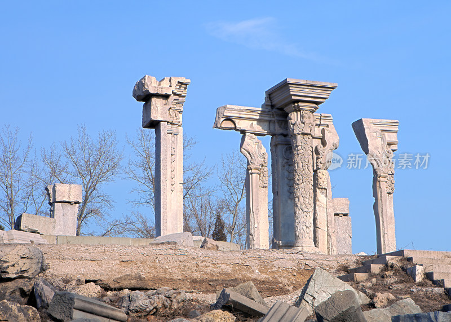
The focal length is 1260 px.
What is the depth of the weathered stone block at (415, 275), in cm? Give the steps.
Opposite edges: (416, 265), (416, 282)
Physical span ≈ 30.2 cm
Apparent span = 282 - 265 = 17 px
Distance from the camera = focal length · physical span / apparent span = 1260 · 30.2 / 17 = 2238.4 cm
